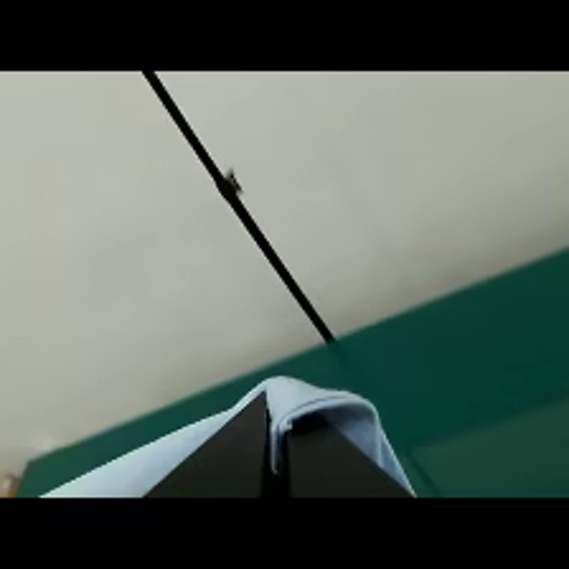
Measure the straight-line distance from the surface at column 196, row 468 to the surface at column 331, row 471. Measure in centimetres.
Roughly 2.7 cm.
Need depth of the surface at column 331, row 471 from the camera. Measure in centimetres.
Roughly 11.4 cm.
Is the surface at column 232, row 478 in excess of 20 cm from the lens? Yes or no?
No.
What's the spatial distance between the surface at column 158, row 288 and the surface at column 295, row 473 in centimetres?
Roughly 76.7 cm.
Depth of the surface at column 196, row 468 from the viewer in centimetres?
Roughly 11.6 cm.
